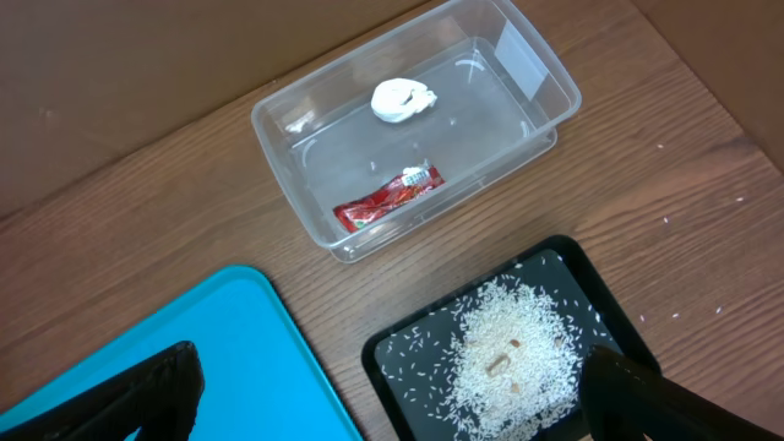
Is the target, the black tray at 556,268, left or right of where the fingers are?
Right.
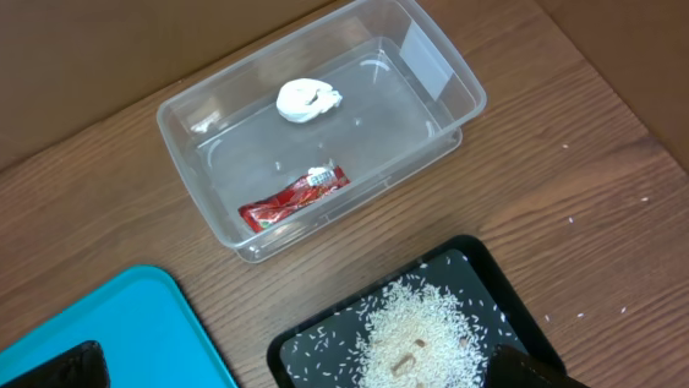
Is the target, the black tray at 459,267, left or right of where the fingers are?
Right.
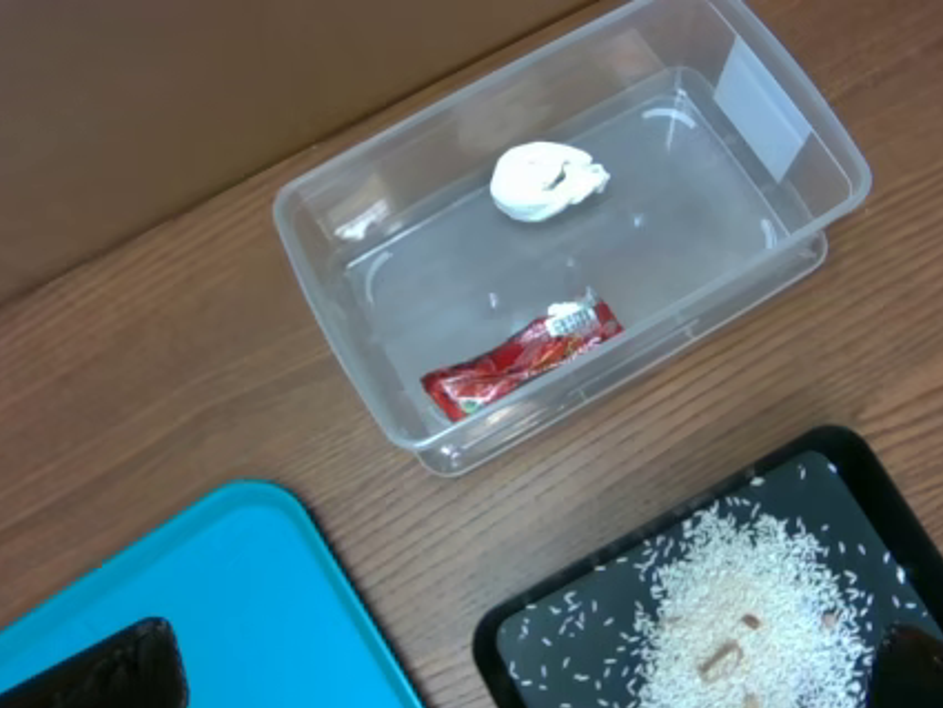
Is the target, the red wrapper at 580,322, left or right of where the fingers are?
Right.
